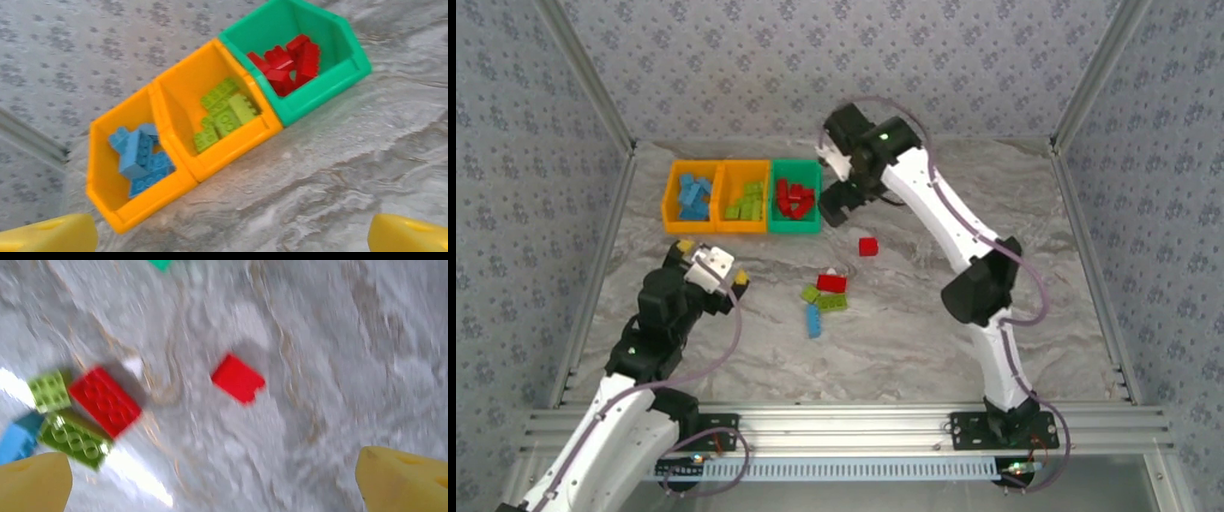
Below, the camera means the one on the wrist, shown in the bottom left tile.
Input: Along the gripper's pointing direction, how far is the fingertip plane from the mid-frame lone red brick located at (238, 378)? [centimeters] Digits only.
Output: 16
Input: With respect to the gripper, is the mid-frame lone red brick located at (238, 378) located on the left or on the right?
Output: right
